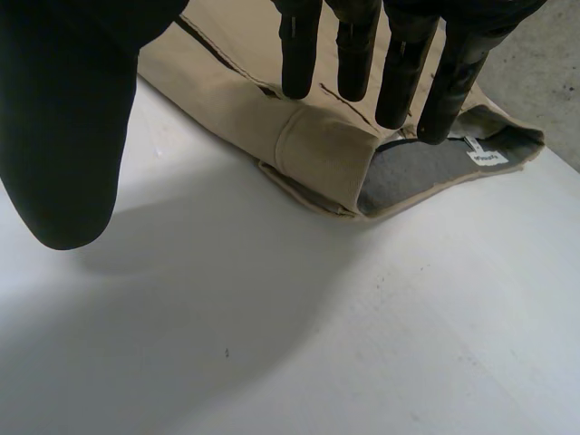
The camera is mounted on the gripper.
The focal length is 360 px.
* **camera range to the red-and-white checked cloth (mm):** not in the image
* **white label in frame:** true
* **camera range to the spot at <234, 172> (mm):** 164
